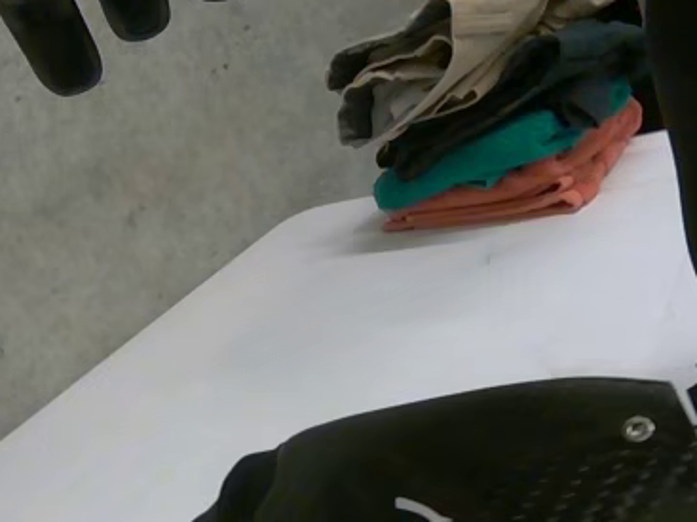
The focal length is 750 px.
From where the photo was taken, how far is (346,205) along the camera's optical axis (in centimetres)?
92.0

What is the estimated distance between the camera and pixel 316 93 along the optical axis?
107.4 cm

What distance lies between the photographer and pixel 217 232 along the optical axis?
2.943ft

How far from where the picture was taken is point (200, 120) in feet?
2.93

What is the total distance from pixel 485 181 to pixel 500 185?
15mm

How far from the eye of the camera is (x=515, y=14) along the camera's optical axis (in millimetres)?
554

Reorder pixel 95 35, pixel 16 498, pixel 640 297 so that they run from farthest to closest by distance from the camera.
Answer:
1. pixel 95 35
2. pixel 16 498
3. pixel 640 297

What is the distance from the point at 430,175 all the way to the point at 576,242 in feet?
0.49

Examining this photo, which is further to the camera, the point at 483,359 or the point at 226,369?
the point at 226,369

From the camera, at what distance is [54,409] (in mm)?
684

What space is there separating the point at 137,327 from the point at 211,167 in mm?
219

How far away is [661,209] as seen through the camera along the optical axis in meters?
0.55

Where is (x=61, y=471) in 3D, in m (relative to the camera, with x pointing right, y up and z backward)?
(-0.211, -0.155, -0.552)

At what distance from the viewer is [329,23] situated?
111.6 centimetres

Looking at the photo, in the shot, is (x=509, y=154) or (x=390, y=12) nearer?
(x=509, y=154)

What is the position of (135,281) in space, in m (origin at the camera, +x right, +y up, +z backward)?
(-0.226, -0.022, -0.796)

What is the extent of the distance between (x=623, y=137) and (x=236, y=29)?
51.6 cm

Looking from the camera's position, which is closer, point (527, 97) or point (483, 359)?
point (483, 359)

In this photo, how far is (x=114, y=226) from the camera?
78.3 cm

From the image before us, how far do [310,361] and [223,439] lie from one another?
90mm

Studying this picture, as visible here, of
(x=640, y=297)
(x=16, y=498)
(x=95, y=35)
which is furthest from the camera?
(x=95, y=35)

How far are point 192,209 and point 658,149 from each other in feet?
1.66

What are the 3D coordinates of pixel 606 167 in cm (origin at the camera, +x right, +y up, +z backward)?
(22.7, 8.2, -65.1)
